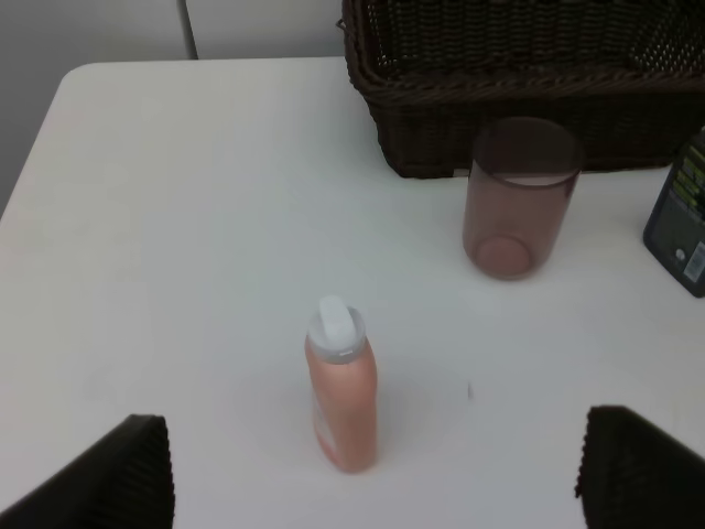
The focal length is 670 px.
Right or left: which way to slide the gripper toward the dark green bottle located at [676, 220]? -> For alignment with the dark green bottle located at [676, 220], the direction of travel is right.
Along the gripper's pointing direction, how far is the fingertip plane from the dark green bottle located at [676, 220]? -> For the fingertips to be even with the dark green bottle located at [676, 220], the arm must advance 315 millimeters.
